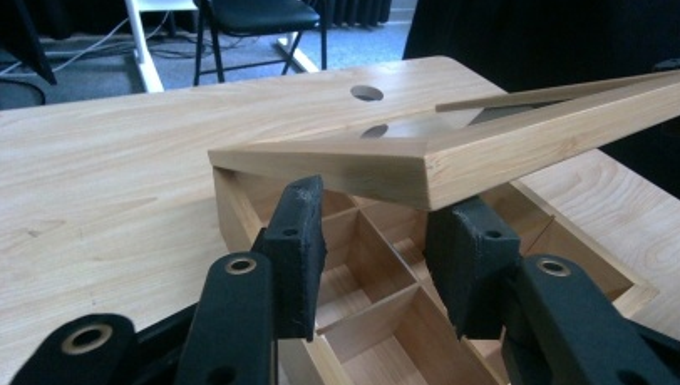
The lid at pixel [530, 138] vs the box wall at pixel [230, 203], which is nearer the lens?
The lid
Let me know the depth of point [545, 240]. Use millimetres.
287 mm
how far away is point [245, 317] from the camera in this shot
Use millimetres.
56 mm
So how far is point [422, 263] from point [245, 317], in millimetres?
282 mm
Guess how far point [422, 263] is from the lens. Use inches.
12.6 in
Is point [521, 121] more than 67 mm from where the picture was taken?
Yes
